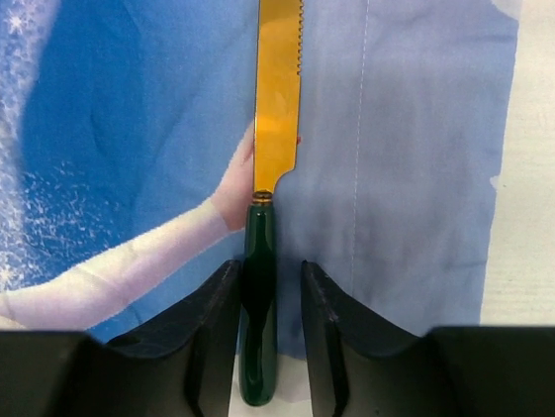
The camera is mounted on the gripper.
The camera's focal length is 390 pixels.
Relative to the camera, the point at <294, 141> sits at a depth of 6 inches.
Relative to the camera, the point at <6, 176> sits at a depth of 6 inches.
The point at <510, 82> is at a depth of 5 inches.
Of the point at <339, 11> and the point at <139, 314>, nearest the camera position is the point at <339, 11>.
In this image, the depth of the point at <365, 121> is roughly 5 inches.
